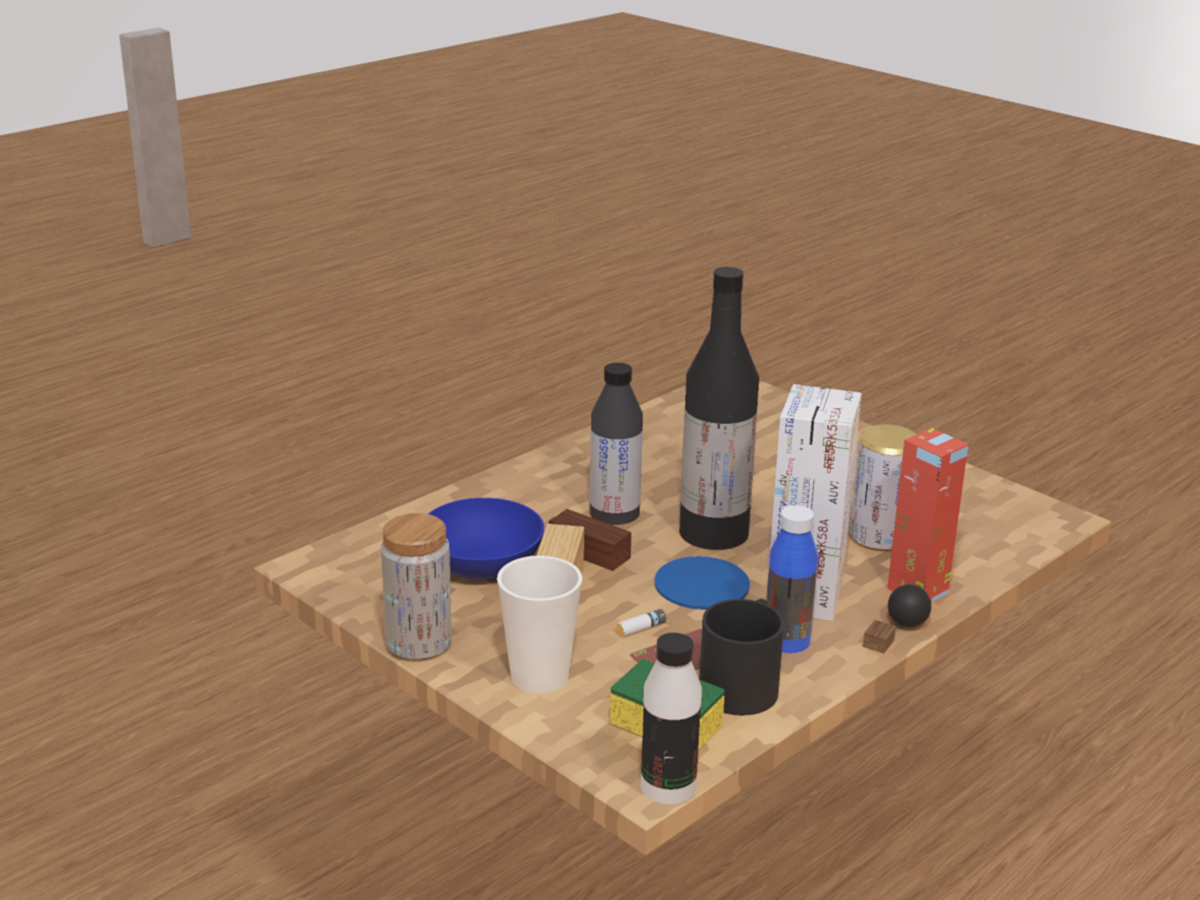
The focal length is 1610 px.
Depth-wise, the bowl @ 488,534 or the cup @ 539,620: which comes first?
the cup

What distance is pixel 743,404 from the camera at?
1.65 metres

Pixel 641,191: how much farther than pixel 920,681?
2.39 metres

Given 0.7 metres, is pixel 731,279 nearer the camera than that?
no

